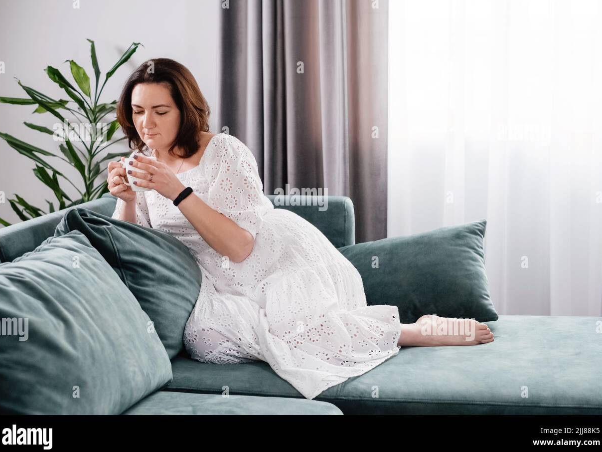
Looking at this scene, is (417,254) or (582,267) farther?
(582,267)

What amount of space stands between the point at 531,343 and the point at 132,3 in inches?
92.9

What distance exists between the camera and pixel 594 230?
2.46 meters

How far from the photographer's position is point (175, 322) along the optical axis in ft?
4.61

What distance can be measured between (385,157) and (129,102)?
4.00 feet

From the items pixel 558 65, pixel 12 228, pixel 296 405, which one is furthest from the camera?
pixel 558 65

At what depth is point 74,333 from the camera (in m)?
0.96

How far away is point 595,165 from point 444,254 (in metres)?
1.09

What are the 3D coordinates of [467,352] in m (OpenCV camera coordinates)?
(0.43, 0.33, 1.48)

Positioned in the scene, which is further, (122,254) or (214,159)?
(214,159)

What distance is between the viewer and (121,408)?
1.03 meters

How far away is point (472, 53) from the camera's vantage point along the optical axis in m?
2.47

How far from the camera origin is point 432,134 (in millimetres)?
2594

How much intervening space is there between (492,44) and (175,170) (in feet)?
5.07

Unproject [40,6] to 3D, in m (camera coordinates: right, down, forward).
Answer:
(-1.30, -1.09, 2.83)

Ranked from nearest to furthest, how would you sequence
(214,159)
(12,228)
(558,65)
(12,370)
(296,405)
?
(12,370) → (296,405) → (12,228) → (214,159) → (558,65)

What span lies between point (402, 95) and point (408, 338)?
1.36m

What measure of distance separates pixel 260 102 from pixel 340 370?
5.17 ft

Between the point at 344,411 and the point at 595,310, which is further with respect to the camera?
the point at 595,310

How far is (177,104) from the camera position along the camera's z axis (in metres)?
1.66

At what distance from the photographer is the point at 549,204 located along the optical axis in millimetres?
2527

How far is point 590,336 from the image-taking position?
1.57m

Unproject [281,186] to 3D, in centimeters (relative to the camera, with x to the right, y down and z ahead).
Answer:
(-9, -18, 261)
